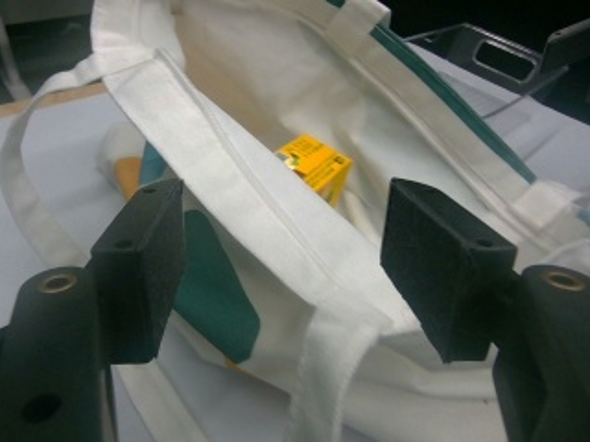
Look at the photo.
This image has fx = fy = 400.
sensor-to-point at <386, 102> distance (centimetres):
29.2
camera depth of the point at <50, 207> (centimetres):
32.2
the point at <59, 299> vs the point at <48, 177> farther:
point at <48, 177>
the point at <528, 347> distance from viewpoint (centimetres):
7.3
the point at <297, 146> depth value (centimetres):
25.7
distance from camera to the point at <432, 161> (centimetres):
29.7
